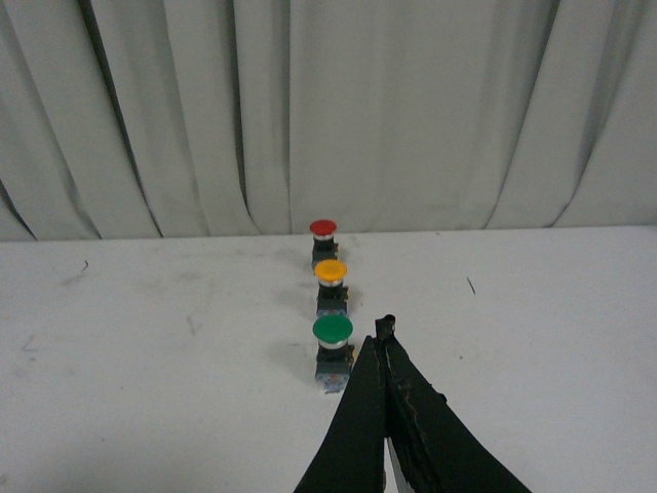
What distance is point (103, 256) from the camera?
2.207ft

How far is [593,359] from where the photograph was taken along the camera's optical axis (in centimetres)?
44.5

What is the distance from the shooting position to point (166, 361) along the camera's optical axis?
46.5cm

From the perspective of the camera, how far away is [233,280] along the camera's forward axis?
0.598 meters

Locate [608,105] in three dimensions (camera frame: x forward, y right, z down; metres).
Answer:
(0.566, 0.390, -0.205)

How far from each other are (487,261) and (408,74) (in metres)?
0.295

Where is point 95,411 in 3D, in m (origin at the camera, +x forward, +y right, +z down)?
(0.407, -0.234, 0.161)

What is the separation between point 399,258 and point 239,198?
0.272m

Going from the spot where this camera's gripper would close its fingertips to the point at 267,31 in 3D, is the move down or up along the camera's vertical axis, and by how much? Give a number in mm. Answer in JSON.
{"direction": "up", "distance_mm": 301}

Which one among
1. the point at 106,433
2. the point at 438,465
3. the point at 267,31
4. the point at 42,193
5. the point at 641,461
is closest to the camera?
the point at 438,465

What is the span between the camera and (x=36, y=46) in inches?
20.78

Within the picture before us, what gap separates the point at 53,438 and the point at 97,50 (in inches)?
19.29

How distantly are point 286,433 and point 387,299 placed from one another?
23.2 centimetres

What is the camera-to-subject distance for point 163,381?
438 mm

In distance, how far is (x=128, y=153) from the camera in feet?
2.074

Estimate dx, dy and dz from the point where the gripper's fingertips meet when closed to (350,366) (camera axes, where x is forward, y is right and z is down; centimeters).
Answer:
(30.1, 1.3, 9.0)

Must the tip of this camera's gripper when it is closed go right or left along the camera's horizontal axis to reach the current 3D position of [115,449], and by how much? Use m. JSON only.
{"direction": "left", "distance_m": 0.204}

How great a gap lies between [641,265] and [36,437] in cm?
78.5

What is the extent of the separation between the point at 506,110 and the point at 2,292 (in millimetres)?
775

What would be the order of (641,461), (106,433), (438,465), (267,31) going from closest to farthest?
1. (438,465)
2. (641,461)
3. (106,433)
4. (267,31)

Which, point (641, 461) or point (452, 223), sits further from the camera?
point (452, 223)

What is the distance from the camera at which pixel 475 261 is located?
2.036 feet

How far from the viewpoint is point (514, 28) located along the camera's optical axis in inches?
20.48

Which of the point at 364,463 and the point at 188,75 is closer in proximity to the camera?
the point at 364,463

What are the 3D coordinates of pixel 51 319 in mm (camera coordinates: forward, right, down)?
(533, -365, 90)

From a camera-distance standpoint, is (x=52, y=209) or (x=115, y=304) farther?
(x=52, y=209)

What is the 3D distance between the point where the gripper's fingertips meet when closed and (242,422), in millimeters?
335
